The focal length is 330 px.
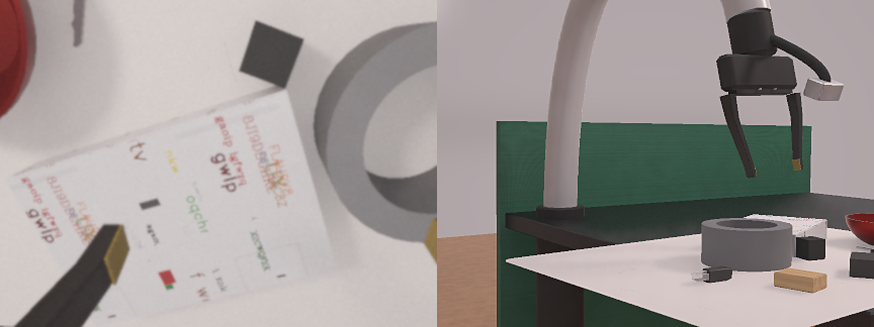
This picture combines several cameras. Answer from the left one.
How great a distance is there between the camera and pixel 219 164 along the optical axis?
0.616 feet

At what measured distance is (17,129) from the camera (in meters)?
0.230

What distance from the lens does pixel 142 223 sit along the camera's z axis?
0.208 meters

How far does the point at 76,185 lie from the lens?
0.205 meters

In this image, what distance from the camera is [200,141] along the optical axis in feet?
0.606

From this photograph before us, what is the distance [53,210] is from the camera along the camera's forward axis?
21.3 cm

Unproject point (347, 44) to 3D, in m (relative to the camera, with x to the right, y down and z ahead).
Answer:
(0.074, -0.068, 0.183)

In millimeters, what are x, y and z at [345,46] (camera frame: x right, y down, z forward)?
(73, -67, 184)

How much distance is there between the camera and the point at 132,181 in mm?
199

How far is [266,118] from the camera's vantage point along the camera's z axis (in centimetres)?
17.5

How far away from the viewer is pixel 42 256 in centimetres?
26.5
